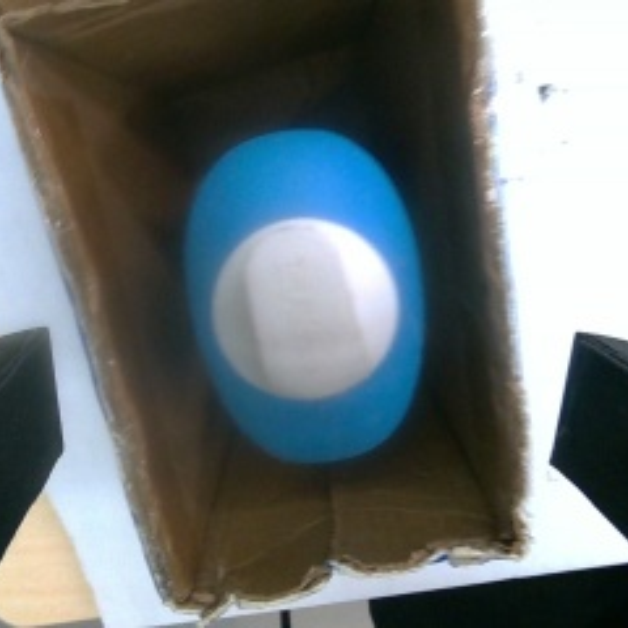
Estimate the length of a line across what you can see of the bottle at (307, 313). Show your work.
Actual size ≈ 7.3 cm
Edge pixels: (289, 130), (322, 461)
Apparent size = √((322 - 289)² + (461 - 130)²) = 333 px
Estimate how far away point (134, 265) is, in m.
0.171
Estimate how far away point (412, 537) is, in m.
0.152
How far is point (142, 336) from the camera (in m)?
0.166
